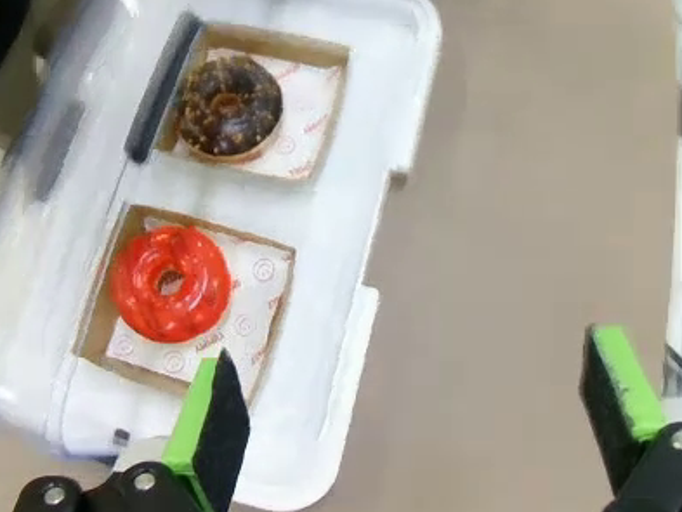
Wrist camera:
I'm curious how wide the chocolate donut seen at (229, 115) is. 8.5 cm.
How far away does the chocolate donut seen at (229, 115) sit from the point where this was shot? 51.1 cm.
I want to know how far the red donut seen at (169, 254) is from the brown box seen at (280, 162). 12.1 cm.
